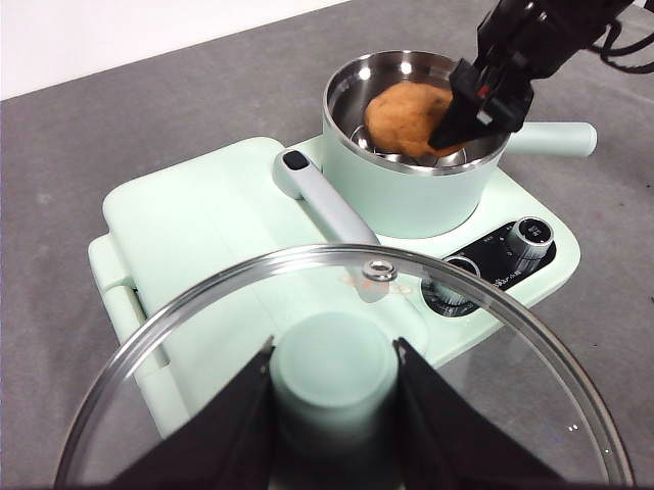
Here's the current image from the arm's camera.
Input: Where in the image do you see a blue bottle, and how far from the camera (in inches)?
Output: I can't answer that: there isn't a blue bottle in the photo.
Input: Find the distance between the lid near [215, 337] and the camera. Use inches. Reply in plain English.
Output: Roughly 7.6 inches.
